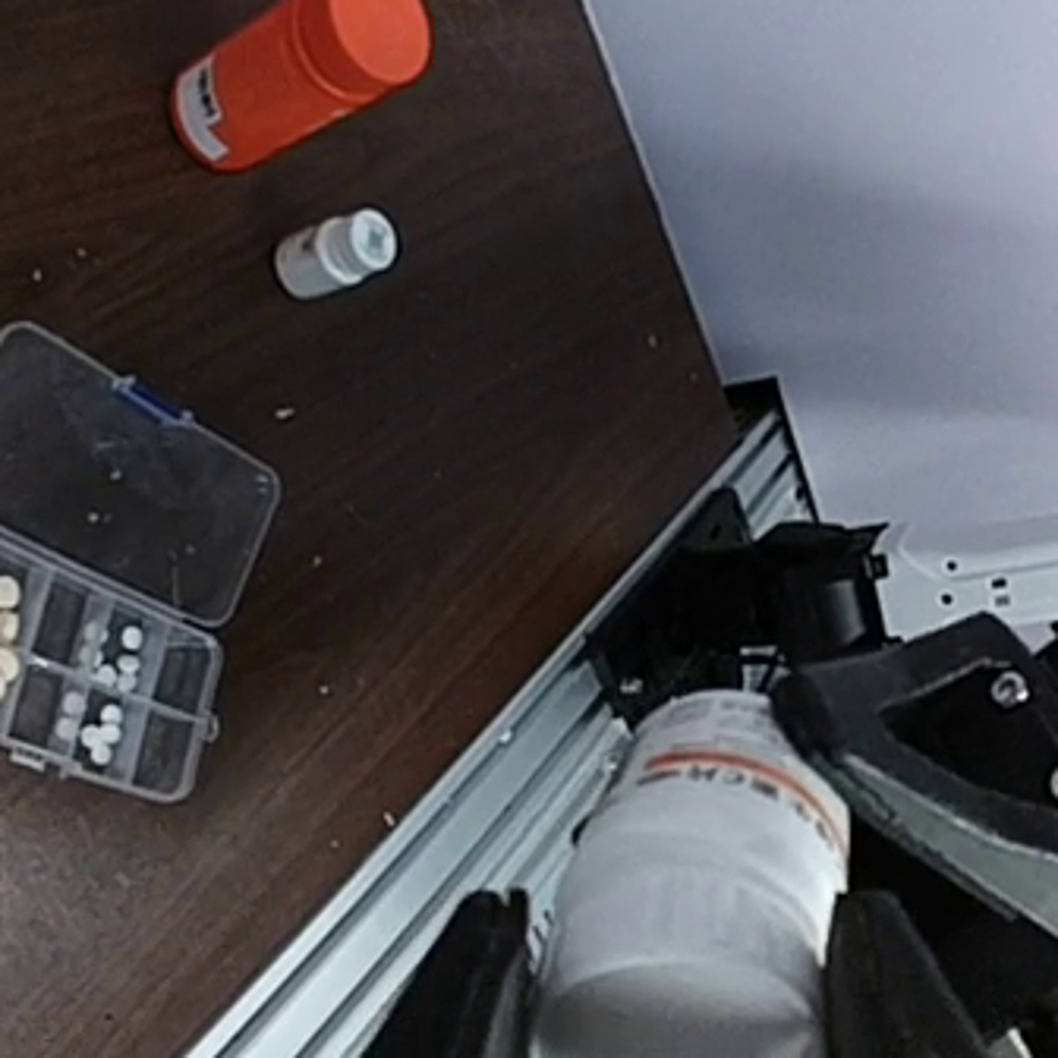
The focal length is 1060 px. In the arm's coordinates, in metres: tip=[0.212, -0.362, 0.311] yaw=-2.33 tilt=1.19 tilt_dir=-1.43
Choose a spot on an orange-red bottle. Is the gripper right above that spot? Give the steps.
Orange-red bottle: at (344, 42)
Going straight down, the gripper lands at: (677, 946)
Error right in the picture ~ 0.075 m (as if seen from straight overhead; perspective puts the point's pixel left of the landing spot)
Error up in the picture ~ 0.260 m
Picture right, in the arm's axes = (cos(yaw), sin(yaw)) = (cos(-2.33), sin(-2.33)) = (-0.688, -0.725)
Picture up, in the arm's axes = (-sin(yaw), cos(yaw)) = (0.725, -0.688)
Move = error right * picture right + error up * picture up = 0.075 * (-0.688, -0.725) + 0.260 * (0.725, -0.688) = (0.137, -0.233) m
Goal = tip + move = (0.212, -0.362) + (0.137, -0.233) = (0.349, -0.595) m
Length of the move = sqrt(0.137**2 + (-0.233)**2) = 0.270 m
Lined up (within 0.02 m)? 0.270 >= 0.02, so no
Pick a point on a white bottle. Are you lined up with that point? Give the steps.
White bottle: at (332, 256)
Going straight down, the gripper lands at: (677, 946)
Error right in the picture ~ 0.140 m (as if seen from straight overhead; perspective puts the point's pixel left of the landing spot)
Error up in the picture ~ 0.227 m
Picture right, in the arm's axes = (cos(yaw), sin(yaw)) = (cos(-2.33), sin(-2.33)) = (-0.688, -0.725)
Picture up, in the arm's axes = (-sin(yaw), cos(yaw)) = (0.725, -0.688)
Move = error right * picture right + error up * picture up = 0.140 * (-0.688, -0.725) + 0.227 * (0.725, -0.688) = (0.068, -0.258) m
Goal = tip + move = (0.212, -0.362) + (0.068, -0.258) = (0.280, -0.620) m
Length of the move = sqrt(0.068**2 + (-0.258)**2) = 0.267 m
Lined up (within 0.02 m)? 0.267 >= 0.02, so no
